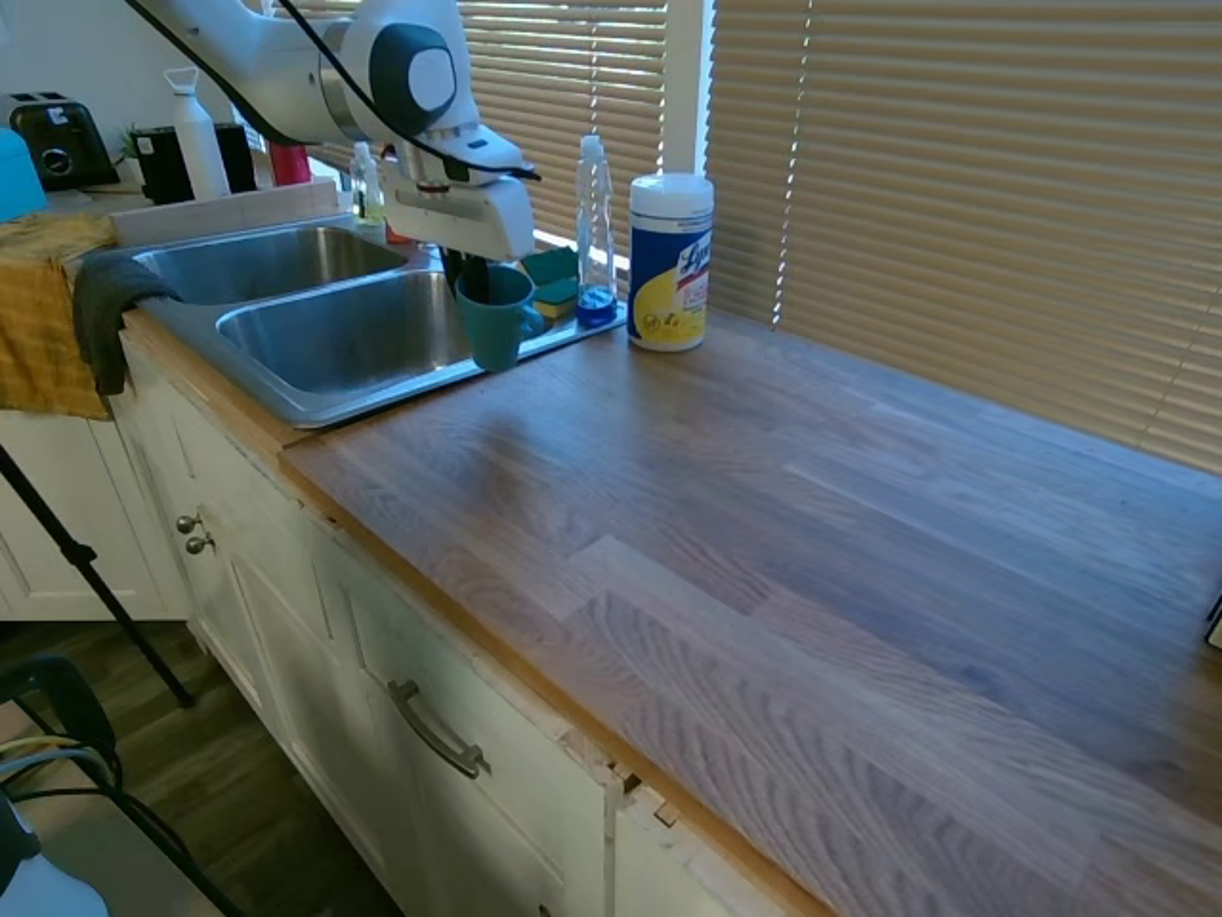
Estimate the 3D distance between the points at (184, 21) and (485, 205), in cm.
26.9
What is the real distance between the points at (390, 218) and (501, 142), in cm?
18.3
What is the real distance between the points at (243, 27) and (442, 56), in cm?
15.3
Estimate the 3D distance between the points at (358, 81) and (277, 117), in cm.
9.2
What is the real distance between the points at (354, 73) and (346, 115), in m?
0.036
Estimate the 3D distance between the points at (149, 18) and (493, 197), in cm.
28.5
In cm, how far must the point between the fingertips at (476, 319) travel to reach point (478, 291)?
4.3
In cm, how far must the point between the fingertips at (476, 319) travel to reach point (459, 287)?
4.5
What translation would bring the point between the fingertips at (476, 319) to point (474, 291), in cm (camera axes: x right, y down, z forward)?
0.5, -2.4, -3.9
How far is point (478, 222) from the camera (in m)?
0.745
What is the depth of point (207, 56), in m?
0.575
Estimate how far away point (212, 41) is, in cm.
56.7
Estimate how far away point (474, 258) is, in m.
0.798
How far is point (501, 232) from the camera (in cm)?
72.5
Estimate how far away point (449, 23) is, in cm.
66.7
